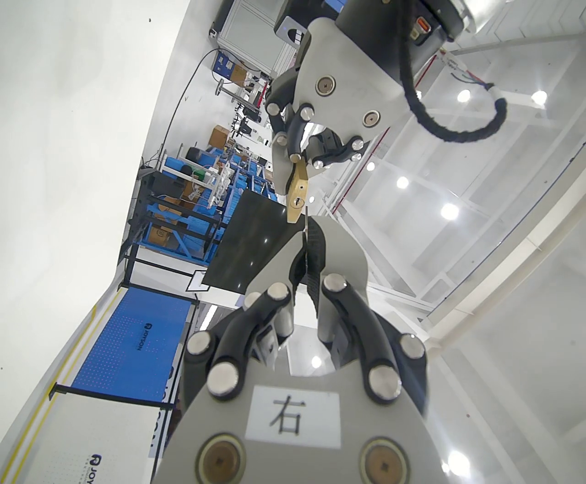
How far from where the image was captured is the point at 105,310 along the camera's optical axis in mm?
2719

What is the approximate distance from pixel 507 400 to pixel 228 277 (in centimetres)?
402.8

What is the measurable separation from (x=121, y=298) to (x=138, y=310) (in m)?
0.311

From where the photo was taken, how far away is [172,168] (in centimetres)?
256.8

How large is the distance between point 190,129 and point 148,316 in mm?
2763

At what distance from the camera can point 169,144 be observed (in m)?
2.628

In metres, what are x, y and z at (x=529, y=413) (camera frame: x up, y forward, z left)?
(-2.267, 2.425, -2.871)

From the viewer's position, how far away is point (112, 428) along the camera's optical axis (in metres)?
1.940

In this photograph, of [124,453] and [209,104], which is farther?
[209,104]

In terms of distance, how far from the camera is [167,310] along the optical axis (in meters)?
3.099

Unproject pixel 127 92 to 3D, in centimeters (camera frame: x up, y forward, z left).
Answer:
(18.1, 26.3, 22.4)

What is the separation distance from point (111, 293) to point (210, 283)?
1.514 m

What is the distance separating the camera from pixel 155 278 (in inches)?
120.14

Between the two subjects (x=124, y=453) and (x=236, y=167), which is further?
(x=236, y=167)

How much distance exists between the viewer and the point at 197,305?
3394 mm

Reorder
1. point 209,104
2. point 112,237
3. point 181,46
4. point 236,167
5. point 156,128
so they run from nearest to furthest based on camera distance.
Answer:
point 112,237 < point 181,46 < point 156,128 < point 209,104 < point 236,167

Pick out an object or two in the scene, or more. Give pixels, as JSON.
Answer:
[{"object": "brass lock", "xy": [296, 189]}, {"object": "key", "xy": [307, 219]}]

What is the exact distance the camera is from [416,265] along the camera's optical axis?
4.334 m
